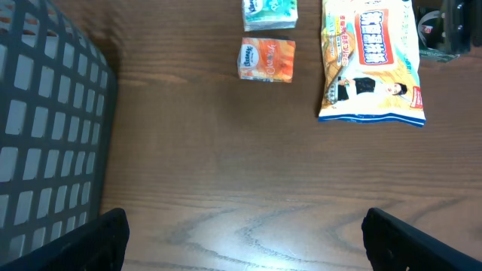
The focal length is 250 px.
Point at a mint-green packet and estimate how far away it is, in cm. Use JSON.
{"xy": [268, 14], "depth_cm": 32.9}
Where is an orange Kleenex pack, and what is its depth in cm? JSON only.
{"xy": [266, 53], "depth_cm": 32.5}
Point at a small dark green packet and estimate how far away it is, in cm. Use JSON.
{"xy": [427, 14], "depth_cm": 32.4}
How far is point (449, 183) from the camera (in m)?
0.32
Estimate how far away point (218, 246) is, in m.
0.33
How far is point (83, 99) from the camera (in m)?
0.26
